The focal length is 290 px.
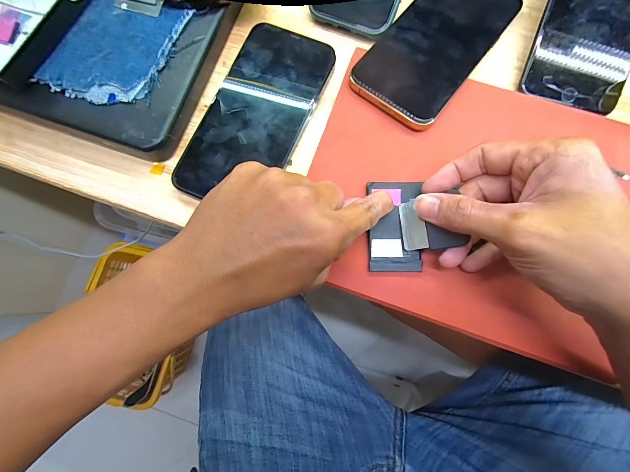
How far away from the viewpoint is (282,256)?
146 millimetres

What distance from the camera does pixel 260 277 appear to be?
0.502 feet

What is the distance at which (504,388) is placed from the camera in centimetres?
41.4

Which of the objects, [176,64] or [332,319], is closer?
[176,64]

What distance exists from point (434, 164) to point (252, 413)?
0.359m

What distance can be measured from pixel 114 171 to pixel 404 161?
23.0 cm

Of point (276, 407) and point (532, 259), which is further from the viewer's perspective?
point (276, 407)

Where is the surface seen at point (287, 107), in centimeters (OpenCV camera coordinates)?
(-2.1, -10.1, 23.3)

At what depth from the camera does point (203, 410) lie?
398 mm

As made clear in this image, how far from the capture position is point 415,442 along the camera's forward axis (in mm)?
364

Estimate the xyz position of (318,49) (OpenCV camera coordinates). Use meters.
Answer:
(0.003, -0.151, 0.238)

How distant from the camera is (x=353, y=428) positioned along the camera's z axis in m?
0.369

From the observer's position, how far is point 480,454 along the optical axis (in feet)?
1.166

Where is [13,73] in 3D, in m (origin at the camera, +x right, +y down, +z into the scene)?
(-0.216, -0.116, 0.211)

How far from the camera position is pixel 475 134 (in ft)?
0.764

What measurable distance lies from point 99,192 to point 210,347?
28.9 cm

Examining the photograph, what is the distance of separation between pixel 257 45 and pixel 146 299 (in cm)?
21.2

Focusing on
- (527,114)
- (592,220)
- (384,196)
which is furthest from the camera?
(527,114)

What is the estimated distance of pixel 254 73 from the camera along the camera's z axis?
23.6 centimetres

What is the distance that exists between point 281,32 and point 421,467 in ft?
1.570

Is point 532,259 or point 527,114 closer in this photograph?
point 532,259

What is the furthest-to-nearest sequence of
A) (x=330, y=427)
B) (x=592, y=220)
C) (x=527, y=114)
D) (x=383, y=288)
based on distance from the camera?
1. (x=330, y=427)
2. (x=527, y=114)
3. (x=383, y=288)
4. (x=592, y=220)

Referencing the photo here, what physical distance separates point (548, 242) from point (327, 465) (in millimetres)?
348
